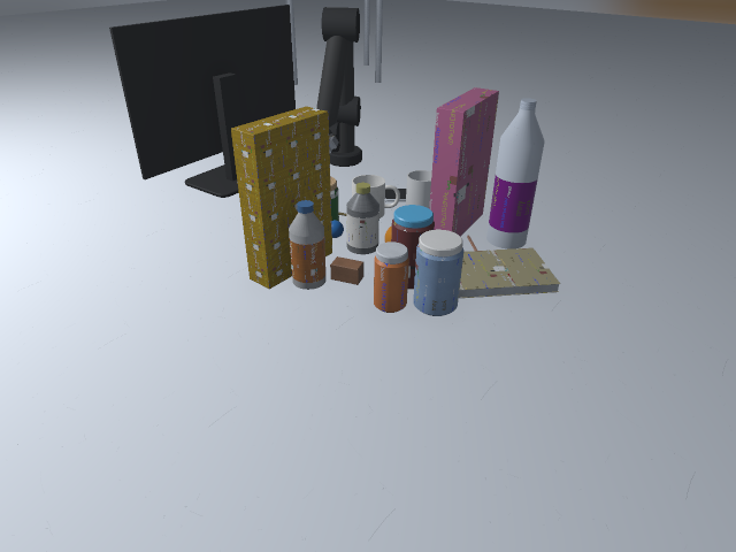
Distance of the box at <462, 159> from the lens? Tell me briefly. The depth is 1.125m.
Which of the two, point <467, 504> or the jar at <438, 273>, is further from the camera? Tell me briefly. The jar at <438, 273>, it's more distant.
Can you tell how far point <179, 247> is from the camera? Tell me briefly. 1.203m from the camera.
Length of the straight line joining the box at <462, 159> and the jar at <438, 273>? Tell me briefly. roughly 0.305m
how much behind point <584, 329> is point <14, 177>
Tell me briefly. Around 0.561m, I think.
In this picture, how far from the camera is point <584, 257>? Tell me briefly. Maybe 1.185m.
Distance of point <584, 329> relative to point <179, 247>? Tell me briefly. Looks like 0.841m.
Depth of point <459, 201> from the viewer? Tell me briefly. The camera is 1.181m from point <459, 201>.
